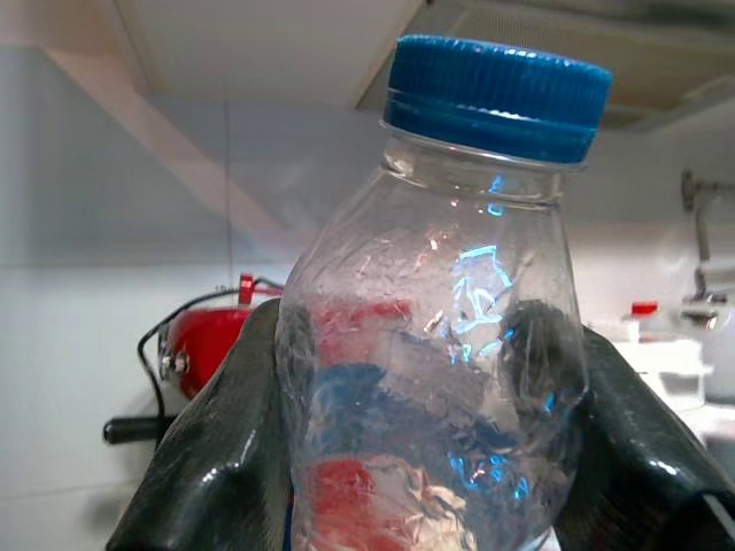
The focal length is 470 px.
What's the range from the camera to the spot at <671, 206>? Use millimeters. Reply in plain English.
Relative to the camera, the spot at <671, 206> sits at a depth of 860 mm.
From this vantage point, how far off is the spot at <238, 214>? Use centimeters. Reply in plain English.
From the lens, the spot at <238, 214> is about 61.6 cm away.
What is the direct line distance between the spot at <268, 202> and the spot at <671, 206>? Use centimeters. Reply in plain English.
The segment joining the spot at <268, 202> and the spot at <671, 206> has a length of 73.4 cm.
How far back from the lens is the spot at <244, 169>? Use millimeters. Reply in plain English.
The spot at <244, 169> appears at a camera distance of 620 mm.
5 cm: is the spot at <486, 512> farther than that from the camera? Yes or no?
Yes.
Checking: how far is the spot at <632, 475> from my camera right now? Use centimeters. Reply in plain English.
Along the camera's viewing axis, the spot at <632, 475> is 5.7 cm out.
